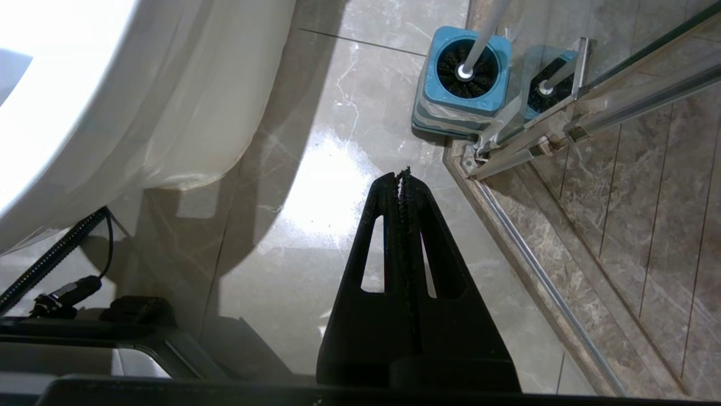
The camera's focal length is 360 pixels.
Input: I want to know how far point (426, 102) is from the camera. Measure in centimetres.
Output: 45.7 cm
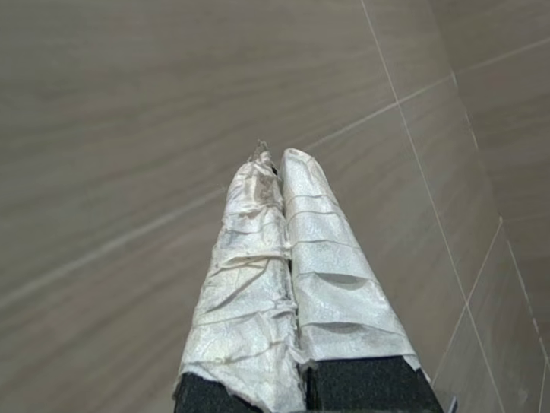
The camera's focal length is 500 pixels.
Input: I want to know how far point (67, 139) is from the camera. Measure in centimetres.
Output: 25.0 cm
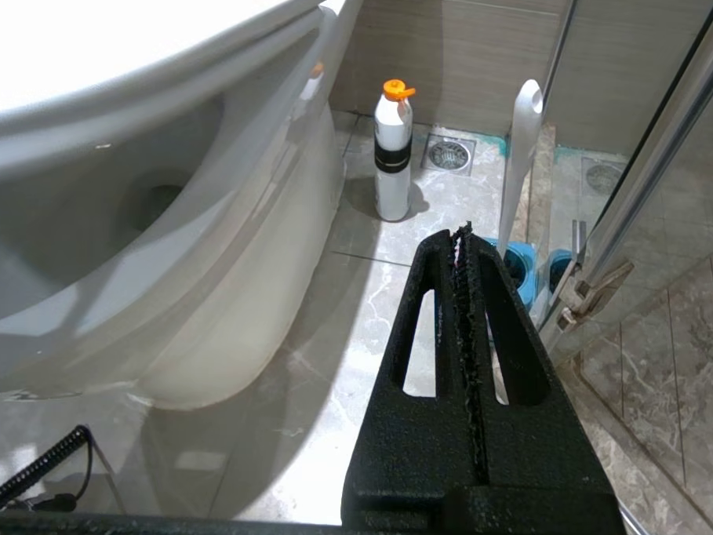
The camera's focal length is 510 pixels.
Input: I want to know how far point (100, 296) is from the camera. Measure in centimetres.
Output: 37.5 cm
